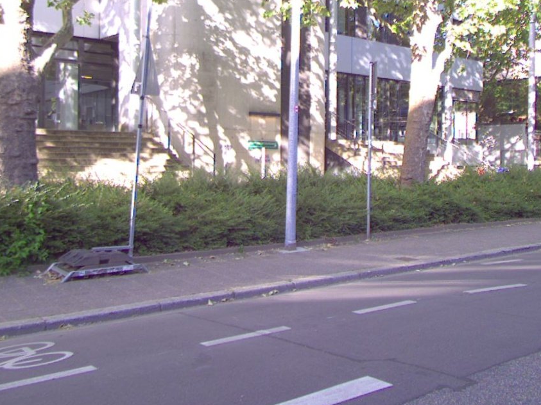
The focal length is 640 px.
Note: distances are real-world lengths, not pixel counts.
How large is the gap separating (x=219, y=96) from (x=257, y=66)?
177cm

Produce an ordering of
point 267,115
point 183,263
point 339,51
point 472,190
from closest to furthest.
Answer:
point 183,263 → point 472,190 → point 267,115 → point 339,51

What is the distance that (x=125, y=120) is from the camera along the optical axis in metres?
20.4

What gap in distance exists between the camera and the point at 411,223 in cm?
1291

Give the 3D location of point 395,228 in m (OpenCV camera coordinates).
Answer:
(2.48, 0.48, 12.59)

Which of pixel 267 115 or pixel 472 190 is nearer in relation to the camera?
pixel 472 190

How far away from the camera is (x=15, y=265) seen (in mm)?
7957

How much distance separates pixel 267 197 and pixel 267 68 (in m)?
10.00

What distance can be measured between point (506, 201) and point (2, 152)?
38.0 ft

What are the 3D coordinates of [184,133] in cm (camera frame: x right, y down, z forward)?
(-258, -200, 1901)

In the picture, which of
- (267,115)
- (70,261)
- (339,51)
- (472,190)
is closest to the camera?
(70,261)

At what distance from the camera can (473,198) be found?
1539cm

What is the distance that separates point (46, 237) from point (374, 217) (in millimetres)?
6295

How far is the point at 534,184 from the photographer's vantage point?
56.8 feet

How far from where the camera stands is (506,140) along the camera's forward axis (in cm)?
4566

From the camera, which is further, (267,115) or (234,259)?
(267,115)

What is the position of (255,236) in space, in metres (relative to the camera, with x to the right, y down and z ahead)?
(-0.24, 0.53, 10.54)

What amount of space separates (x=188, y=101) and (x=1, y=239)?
11.5 m

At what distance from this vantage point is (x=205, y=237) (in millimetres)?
9889

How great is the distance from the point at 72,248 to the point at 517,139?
42.3 metres

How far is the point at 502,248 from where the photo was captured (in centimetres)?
1139

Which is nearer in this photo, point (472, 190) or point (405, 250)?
point (405, 250)

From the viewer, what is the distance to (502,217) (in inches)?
595
